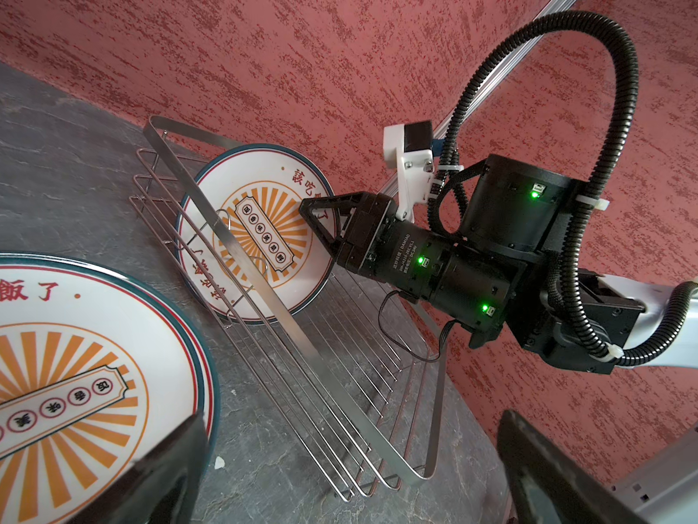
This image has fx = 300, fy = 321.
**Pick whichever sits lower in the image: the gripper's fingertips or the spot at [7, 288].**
the gripper's fingertips

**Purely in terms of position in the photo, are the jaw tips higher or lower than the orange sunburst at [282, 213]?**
lower

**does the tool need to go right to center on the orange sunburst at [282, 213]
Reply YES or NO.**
NO

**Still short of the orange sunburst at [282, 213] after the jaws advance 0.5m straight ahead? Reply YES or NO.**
NO

